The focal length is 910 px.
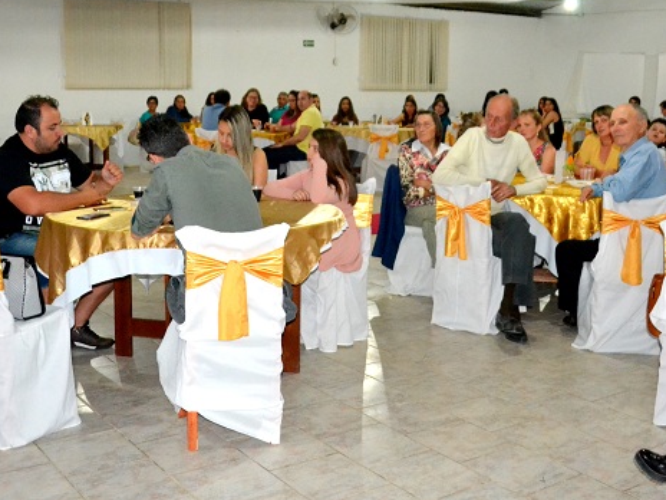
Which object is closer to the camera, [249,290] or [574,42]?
[249,290]

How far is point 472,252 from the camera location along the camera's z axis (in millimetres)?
5019

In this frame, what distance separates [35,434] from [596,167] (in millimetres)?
3952

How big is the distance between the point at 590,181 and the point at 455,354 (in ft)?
5.28

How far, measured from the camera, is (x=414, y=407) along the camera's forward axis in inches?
155

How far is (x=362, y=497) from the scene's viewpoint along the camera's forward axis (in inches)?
121

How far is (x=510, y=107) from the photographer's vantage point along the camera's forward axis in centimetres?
536

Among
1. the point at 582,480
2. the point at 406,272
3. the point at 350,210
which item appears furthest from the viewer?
the point at 406,272

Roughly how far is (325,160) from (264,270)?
4.30ft

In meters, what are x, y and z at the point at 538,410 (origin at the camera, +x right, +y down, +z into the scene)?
(0.88, 0.68, 3.91)

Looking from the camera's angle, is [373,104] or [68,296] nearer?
[68,296]

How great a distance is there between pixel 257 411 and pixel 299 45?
13.6 m

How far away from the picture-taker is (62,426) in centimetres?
361

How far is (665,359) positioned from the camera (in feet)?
12.0

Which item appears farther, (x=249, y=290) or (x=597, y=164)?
(x=597, y=164)

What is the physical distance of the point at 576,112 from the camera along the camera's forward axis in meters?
18.0

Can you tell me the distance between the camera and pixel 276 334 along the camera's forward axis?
3468 millimetres

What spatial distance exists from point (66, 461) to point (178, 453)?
403mm

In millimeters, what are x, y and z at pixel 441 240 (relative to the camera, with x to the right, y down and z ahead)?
(615, -54, 5156)

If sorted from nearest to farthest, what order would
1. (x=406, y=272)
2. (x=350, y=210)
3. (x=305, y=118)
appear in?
1. (x=350, y=210)
2. (x=406, y=272)
3. (x=305, y=118)

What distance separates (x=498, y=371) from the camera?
443 centimetres

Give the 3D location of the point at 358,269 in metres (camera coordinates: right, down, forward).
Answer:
(0.13, 0.10, 4.79)

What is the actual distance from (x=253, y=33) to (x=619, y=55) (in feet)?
23.7
